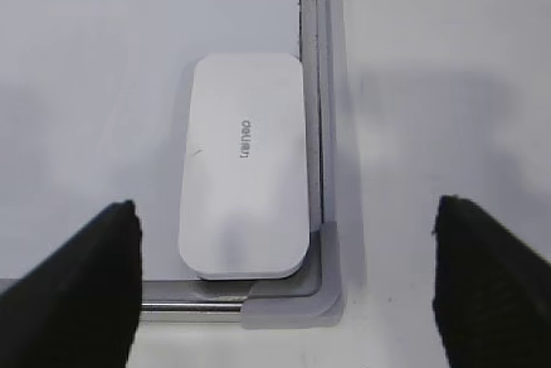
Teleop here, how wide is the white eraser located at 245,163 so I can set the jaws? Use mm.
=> Around 62 millimetres, I'd say.
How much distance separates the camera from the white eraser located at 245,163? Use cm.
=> About 30.6 centimetres.
